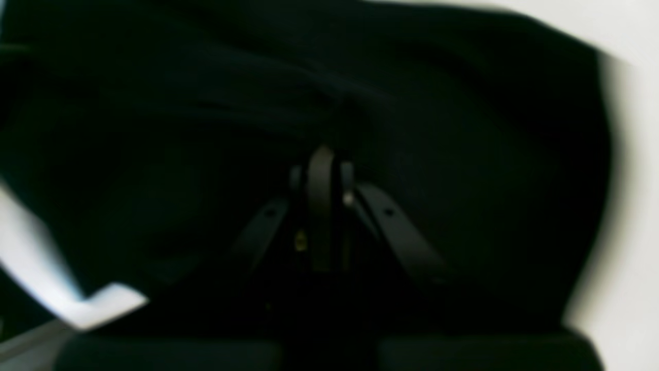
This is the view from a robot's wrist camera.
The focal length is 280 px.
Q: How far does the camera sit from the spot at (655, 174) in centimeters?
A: approx. 13.9 centimeters
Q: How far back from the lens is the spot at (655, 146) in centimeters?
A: approx. 13.8 centimeters
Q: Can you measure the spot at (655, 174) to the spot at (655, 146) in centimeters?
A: approx. 1.4 centimeters
